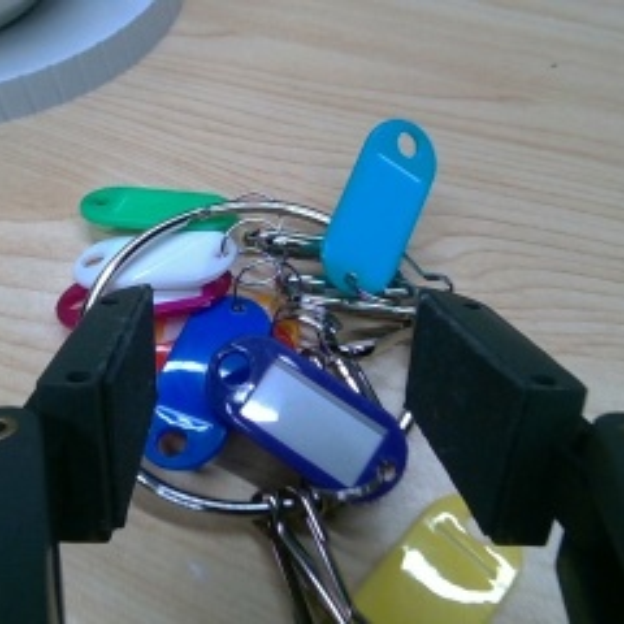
1. Which is the far one, the yellow tag seen at column 443, row 575 or the blue tag seen at column 386, row 191?
The blue tag.
2. What's the span of the blue tag seen at column 386, row 191 along its longest direction?
4.7 cm.
3. How wide is the blue tag seen at column 386, row 191, so I know how far to open the claw?
1.9 cm.
